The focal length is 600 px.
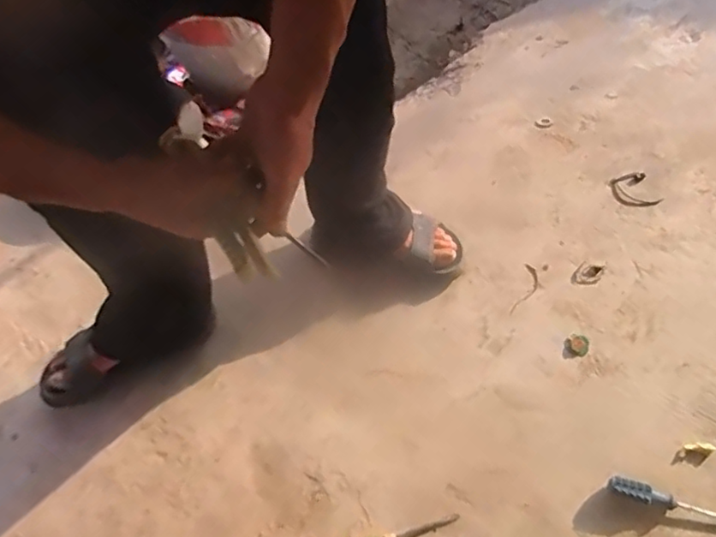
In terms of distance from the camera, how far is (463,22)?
1664 mm

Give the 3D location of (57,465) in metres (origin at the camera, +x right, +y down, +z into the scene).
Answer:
(-0.492, 0.325, 1.061)

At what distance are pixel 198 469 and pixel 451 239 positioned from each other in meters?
0.57

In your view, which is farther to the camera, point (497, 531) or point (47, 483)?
point (47, 483)

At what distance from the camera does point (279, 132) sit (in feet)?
1.77

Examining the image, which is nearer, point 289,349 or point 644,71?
point 289,349

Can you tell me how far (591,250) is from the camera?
3.443ft

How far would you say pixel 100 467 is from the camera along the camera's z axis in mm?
1009

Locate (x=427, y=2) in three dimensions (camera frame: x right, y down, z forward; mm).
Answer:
(207, -780, 1724)

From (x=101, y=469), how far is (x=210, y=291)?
12.77 inches

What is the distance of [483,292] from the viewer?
104.3 cm

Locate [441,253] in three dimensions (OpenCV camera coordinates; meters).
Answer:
(0.150, -0.028, 1.054)

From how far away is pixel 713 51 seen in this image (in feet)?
4.00

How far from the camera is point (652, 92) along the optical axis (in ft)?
3.92

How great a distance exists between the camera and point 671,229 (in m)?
1.03

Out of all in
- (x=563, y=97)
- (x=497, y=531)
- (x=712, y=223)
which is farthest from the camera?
(x=563, y=97)

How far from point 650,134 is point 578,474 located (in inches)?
26.45

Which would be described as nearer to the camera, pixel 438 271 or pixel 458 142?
pixel 438 271

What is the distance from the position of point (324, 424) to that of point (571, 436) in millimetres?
394

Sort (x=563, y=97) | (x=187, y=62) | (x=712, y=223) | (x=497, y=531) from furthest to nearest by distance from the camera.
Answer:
1. (x=187, y=62)
2. (x=563, y=97)
3. (x=712, y=223)
4. (x=497, y=531)

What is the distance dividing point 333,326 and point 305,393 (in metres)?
0.13

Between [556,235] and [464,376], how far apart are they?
31.5cm

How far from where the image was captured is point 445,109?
4.289ft
